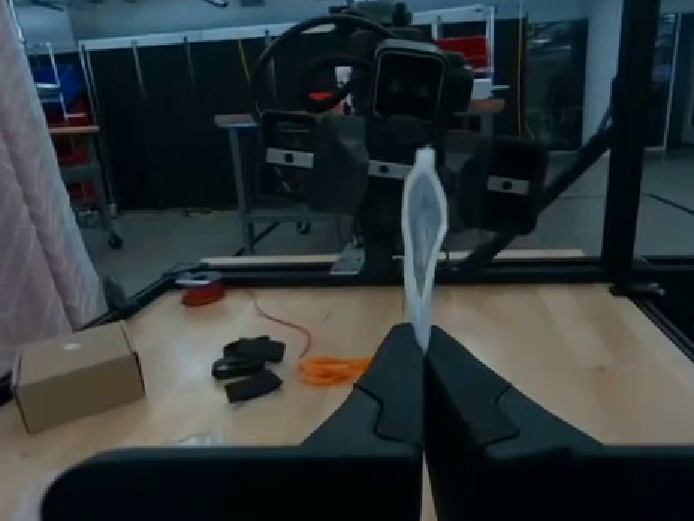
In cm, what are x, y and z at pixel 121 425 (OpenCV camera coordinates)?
(-21.2, 15.6, 46.9)

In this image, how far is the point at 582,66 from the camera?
491.2 centimetres

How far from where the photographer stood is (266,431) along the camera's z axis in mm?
439

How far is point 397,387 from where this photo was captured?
0.074 m

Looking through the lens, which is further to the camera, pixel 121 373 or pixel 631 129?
pixel 631 129

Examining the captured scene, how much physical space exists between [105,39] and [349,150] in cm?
585.4

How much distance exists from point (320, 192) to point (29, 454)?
1.194ft

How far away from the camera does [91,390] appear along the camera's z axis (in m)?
0.489

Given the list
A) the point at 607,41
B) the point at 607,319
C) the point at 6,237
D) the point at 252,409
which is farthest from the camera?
the point at 607,41

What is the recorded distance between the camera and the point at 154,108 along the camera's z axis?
5.155 metres

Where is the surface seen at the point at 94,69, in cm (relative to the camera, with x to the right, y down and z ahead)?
(-259.1, -196.6, 515.2)

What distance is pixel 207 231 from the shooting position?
4.503 metres

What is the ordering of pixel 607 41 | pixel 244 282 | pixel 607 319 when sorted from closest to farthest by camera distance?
pixel 607 319 → pixel 244 282 → pixel 607 41

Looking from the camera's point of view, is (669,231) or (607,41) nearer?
(669,231)

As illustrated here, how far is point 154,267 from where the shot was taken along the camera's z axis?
353.1 cm

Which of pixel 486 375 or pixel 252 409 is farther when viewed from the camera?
pixel 252 409

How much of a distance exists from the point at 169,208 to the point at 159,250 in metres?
1.580

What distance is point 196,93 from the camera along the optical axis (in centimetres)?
506.1

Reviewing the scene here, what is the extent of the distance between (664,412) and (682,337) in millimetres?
166

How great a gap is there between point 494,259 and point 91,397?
0.594m

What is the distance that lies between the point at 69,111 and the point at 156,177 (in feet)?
3.286

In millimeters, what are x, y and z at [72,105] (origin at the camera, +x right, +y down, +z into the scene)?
(-2775, -1569, 5080)

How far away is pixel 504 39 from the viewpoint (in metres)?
4.352
